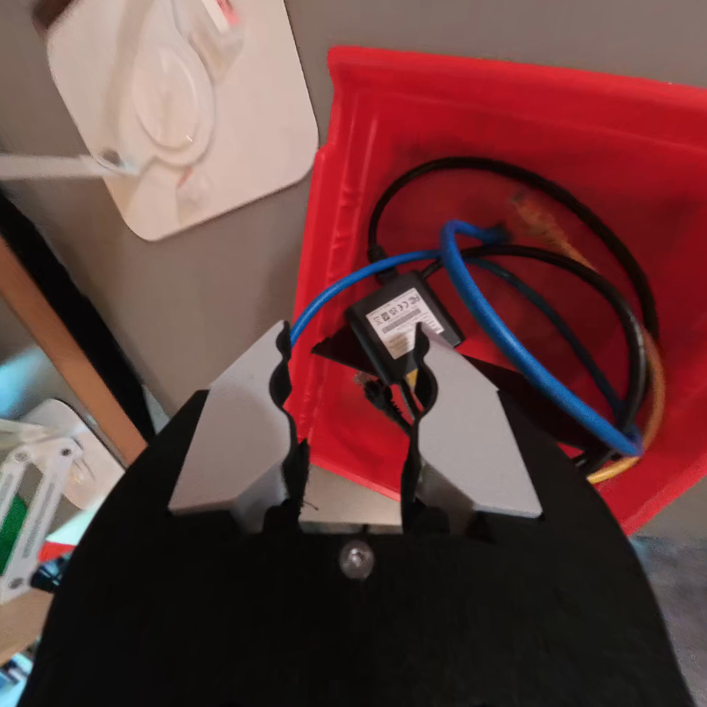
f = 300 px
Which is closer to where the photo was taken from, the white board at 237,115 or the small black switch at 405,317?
the small black switch
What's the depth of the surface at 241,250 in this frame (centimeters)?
~28.0cm
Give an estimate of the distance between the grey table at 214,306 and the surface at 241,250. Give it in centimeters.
~7.4cm
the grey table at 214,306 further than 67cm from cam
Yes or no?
no
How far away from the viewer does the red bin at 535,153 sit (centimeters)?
~17.1cm
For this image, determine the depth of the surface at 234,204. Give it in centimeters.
~26.0cm
